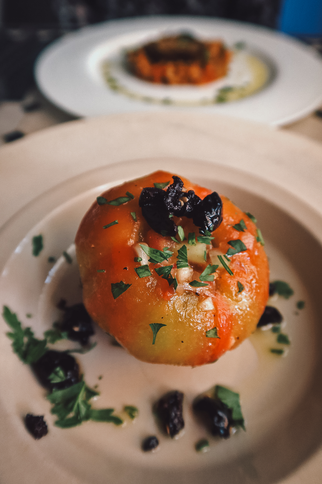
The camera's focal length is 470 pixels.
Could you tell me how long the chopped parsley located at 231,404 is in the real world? 0.019 meters.
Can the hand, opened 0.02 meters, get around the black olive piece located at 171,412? Yes.
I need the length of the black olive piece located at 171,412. 0.016 meters.
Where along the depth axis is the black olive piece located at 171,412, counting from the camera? 0.168 meters.
